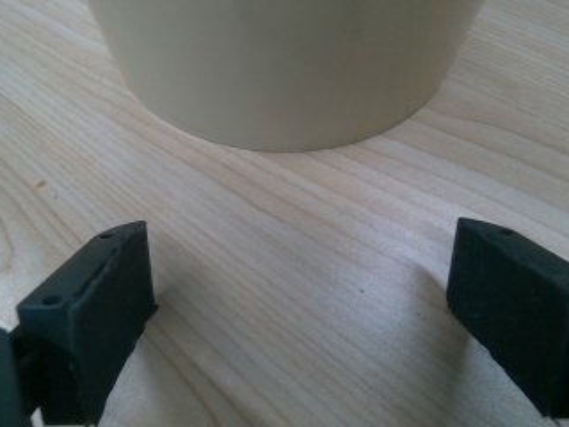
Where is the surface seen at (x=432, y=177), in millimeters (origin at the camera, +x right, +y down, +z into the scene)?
(47, -11, 124)

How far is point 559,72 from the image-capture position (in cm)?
14.9

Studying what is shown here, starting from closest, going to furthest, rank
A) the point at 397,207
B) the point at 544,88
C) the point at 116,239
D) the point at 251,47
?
the point at 116,239 < the point at 251,47 < the point at 397,207 < the point at 544,88

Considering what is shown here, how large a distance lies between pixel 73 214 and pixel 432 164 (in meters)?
0.112

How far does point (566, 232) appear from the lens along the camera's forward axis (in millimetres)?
116

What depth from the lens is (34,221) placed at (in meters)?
0.110

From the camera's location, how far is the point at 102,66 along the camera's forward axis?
0.143 m

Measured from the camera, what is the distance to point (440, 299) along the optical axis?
0.104 metres

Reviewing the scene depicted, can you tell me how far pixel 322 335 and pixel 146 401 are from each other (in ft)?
0.148

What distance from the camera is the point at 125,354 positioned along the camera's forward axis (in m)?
0.071

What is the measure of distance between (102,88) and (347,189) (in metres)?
0.095

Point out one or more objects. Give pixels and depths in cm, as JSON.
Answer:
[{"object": "canister wall", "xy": [283, 73], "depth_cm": 9.9}]

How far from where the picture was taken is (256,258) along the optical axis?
108 millimetres

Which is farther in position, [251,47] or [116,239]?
[251,47]

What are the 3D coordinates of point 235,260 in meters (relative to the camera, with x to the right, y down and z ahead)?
(-0.014, 0.013, 0.107)

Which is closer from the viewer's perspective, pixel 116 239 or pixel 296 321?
pixel 116 239

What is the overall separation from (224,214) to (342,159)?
4.2 centimetres

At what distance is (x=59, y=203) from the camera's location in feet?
0.372
